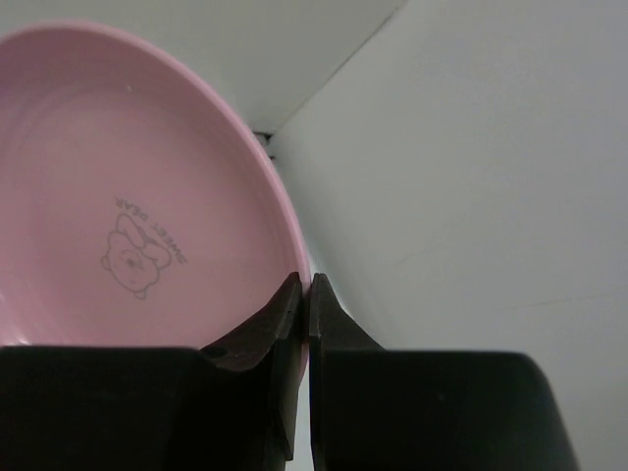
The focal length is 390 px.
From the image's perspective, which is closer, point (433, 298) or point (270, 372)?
point (270, 372)

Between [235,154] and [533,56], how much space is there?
0.51m

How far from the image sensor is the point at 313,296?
4.52 inches

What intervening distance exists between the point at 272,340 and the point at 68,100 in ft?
0.51

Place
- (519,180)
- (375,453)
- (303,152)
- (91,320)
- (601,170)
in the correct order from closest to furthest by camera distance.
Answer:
1. (375,453)
2. (91,320)
3. (601,170)
4. (519,180)
5. (303,152)

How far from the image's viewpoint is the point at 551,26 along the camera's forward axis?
1.612ft

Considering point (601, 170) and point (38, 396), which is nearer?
point (38, 396)

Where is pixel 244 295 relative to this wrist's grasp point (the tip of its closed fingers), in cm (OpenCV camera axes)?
(-2.9, 0.9, 2.2)

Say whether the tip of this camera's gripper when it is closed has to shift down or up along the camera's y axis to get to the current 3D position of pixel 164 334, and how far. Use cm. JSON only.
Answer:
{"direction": "down", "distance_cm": 3.0}

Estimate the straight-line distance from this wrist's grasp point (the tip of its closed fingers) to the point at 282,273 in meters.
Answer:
0.02

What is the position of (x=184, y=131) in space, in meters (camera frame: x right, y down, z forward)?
(-0.058, -0.042, 0.160)

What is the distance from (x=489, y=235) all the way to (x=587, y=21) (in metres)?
0.29

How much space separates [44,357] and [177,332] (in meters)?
0.16

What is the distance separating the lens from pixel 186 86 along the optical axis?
0.15 metres

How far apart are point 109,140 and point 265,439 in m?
0.15

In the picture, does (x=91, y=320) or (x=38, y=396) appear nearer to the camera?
(x=38, y=396)

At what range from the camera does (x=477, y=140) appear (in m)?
0.56

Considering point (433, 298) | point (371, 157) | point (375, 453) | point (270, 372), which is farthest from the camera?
point (371, 157)

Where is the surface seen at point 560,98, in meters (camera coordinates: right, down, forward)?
(0.308, -0.174, 0.493)

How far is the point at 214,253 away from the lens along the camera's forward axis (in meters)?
0.17

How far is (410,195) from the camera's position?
629mm

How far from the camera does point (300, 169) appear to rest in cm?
76.1

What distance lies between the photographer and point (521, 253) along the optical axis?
21.15 inches

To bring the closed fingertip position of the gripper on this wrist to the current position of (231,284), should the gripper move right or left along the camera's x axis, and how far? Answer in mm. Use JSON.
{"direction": "left", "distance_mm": 35}

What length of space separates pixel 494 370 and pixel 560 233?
1.843 ft

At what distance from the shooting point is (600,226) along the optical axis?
18.92 inches

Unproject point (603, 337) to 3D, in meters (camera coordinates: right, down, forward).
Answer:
(0.360, 0.134, 0.488)
